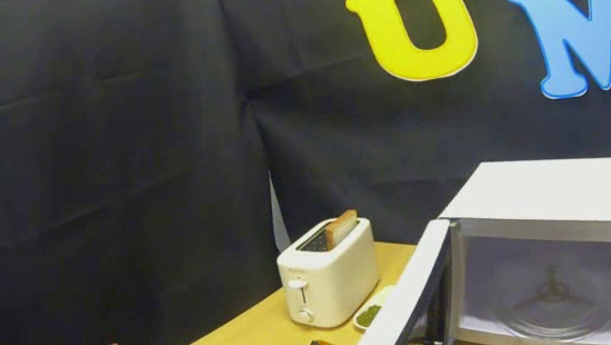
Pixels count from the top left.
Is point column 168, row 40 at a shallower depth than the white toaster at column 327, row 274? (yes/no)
No
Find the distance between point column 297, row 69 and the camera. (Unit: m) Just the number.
1.063
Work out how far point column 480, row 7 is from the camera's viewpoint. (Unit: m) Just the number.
0.675
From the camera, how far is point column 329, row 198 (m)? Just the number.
1.106
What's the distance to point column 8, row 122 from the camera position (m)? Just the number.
0.645
